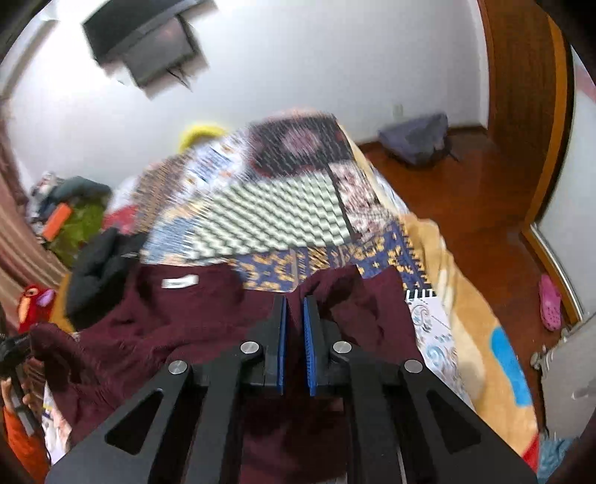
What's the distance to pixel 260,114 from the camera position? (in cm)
117.8cm
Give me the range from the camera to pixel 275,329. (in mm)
85mm
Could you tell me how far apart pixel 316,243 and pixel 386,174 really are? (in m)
1.040m
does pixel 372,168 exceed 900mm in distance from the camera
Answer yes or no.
no
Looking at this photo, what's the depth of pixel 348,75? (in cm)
102.8cm
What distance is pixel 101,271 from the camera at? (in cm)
33.1cm
